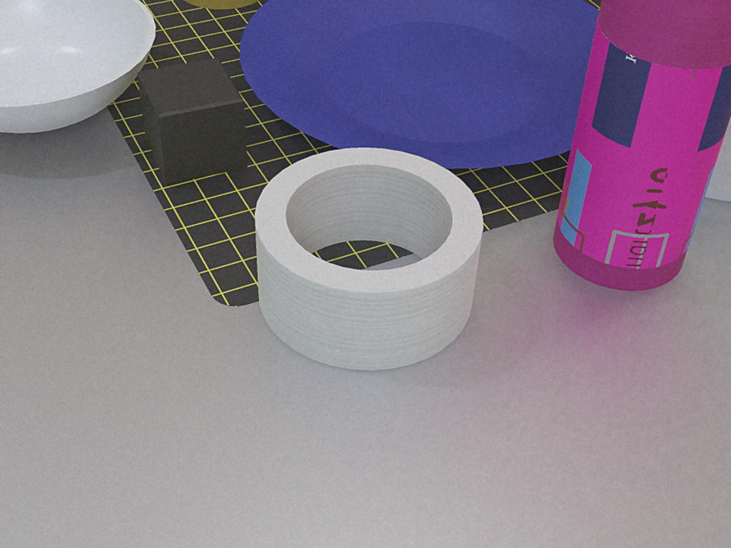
> What depth does the camera see pixel (486, 237) at?
54.1 cm.
> What depth does the camera see the block at (193, 120) at?
54.1 cm.
> What depth does the camera see the plate at (425, 74) at?
64.7 cm.
> What depth does the camera see pixel (728, 135) at?
54.4 cm.
> What depth does the camera see pixel (693, 494) at?
42.6 cm.
> What depth does the camera see pixel (679, 516) at?
41.7 cm.
